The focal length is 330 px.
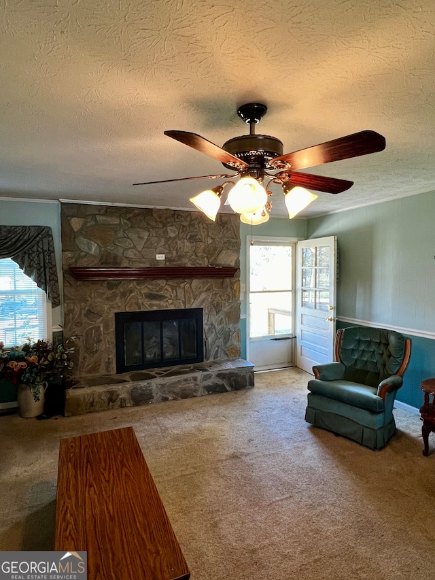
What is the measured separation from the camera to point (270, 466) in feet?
8.90

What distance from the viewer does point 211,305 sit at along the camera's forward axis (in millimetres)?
4766

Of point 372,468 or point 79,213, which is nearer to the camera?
point 372,468

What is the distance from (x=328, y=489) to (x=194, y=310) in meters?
2.78

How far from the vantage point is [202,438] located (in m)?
3.17

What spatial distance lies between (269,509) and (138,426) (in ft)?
5.48

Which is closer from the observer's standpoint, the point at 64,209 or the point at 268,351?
the point at 64,209

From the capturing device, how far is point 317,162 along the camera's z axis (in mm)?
1609

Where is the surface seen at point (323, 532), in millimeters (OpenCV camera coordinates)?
(653, 1486, 2035)

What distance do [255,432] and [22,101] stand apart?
316 centimetres

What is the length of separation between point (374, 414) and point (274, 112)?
2568 millimetres

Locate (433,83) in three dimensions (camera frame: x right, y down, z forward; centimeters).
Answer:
(97, -93, 149)

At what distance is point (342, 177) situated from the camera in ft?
9.82

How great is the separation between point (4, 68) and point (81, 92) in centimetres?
30

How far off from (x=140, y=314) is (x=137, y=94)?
317 centimetres

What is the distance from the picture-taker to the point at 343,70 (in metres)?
1.38

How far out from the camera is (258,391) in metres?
4.41

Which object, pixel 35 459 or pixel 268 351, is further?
pixel 268 351

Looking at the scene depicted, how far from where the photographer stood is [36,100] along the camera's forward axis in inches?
63.4

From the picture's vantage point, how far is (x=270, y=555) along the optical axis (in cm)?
188

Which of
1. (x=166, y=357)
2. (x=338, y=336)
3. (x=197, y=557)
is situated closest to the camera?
(x=197, y=557)

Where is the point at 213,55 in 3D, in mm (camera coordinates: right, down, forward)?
(-17, -897, 1268)

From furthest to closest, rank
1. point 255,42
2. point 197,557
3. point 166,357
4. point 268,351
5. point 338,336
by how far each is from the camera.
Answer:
point 268,351 → point 166,357 → point 338,336 → point 197,557 → point 255,42
